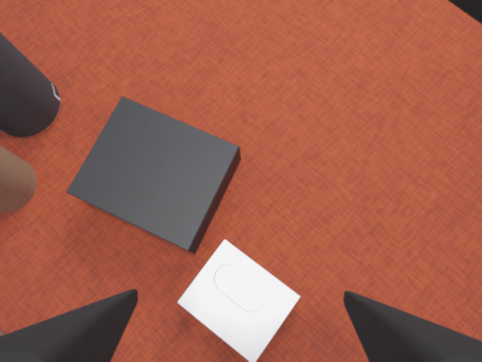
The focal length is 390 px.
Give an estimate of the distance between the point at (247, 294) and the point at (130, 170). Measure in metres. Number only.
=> 0.143
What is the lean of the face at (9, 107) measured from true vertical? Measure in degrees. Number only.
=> 0
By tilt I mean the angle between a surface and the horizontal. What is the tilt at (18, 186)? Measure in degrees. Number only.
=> 87
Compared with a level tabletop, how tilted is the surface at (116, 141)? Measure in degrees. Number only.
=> 0
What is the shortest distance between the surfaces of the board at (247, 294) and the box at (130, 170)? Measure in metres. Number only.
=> 0.014
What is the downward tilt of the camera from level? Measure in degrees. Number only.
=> 75
